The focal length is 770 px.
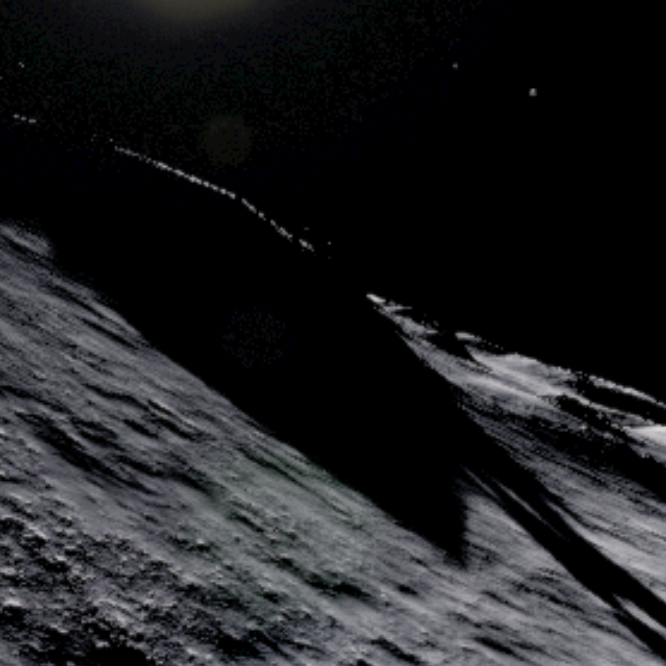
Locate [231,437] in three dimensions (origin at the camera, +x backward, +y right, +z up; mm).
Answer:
(-12398, -1705, -1577)

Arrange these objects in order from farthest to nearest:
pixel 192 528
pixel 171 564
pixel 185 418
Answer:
pixel 185 418 → pixel 192 528 → pixel 171 564

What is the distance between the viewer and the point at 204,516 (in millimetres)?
8927

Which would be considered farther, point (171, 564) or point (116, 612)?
point (171, 564)

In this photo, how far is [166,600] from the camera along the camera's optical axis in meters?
6.82

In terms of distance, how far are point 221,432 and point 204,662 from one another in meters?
6.13

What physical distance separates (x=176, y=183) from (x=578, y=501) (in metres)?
20.5

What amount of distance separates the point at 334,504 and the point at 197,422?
2407 millimetres

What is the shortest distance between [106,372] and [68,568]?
18.8 ft

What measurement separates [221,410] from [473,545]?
5083 millimetres

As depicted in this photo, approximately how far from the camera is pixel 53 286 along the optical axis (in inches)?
586

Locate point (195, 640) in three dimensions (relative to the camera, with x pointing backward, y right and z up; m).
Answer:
(-6.53, -1.17, -2.44)

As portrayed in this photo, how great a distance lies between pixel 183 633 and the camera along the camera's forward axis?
21.4ft

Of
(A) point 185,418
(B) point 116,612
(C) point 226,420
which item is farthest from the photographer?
(C) point 226,420

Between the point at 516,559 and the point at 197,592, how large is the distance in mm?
9528

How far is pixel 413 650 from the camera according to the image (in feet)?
28.9

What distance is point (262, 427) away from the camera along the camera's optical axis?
14.0 metres

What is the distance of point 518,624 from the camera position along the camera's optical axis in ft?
38.3

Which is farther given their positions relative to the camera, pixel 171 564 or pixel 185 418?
pixel 185 418

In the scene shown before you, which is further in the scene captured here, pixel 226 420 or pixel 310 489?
pixel 226 420

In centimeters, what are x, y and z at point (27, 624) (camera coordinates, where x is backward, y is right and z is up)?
(-543, -216, -199)

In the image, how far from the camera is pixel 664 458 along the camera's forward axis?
53.1 meters

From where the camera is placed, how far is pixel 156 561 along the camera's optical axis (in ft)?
24.0
